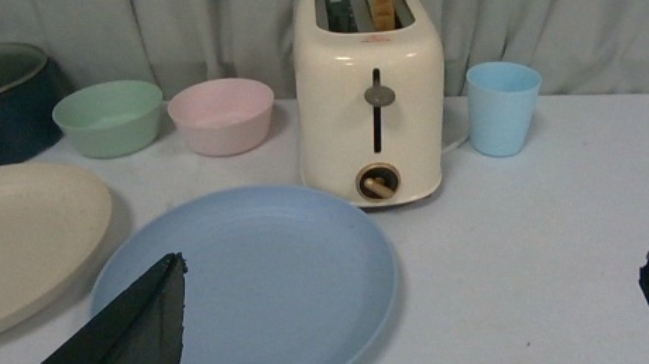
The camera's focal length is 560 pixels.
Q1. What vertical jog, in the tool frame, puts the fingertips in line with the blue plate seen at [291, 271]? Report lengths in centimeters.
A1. down by 25.8

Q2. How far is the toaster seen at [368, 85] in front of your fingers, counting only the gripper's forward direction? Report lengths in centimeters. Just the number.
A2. 33.6

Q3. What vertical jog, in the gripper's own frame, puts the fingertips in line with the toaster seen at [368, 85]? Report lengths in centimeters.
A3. down by 12.6

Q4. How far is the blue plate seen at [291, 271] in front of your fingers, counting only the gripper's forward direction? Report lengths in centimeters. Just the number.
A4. 26.2

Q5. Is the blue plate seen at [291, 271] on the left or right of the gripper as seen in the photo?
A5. left

